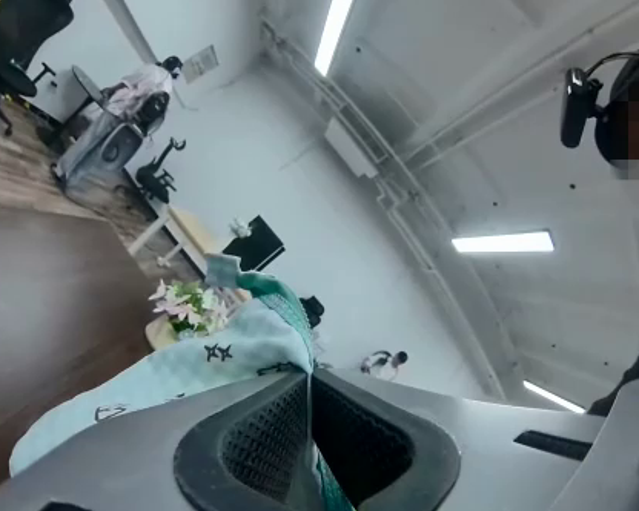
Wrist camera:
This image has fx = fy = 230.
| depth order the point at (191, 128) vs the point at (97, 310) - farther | The point at (191, 128) |
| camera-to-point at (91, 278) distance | 0.41 m |
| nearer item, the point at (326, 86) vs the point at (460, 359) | The point at (326, 86) |
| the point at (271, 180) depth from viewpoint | 3.49 m |
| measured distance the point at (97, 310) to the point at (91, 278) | 0.10 m |
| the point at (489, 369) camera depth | 3.69 m |
